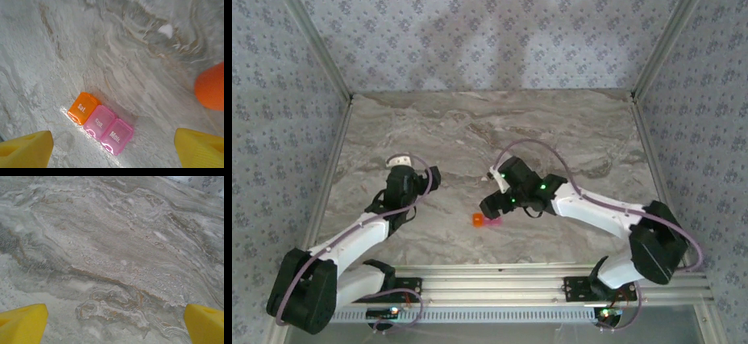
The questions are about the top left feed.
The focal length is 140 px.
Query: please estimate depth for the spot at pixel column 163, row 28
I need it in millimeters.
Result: roughly 194 mm
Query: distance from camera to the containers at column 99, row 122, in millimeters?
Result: roughly 175 mm
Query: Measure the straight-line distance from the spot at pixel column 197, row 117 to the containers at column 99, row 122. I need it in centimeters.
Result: roughly 12.4 cm
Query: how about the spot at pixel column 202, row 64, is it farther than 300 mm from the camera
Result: no
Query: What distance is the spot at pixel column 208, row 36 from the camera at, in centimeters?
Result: roughly 17.9 cm
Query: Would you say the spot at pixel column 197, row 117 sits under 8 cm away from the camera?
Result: no
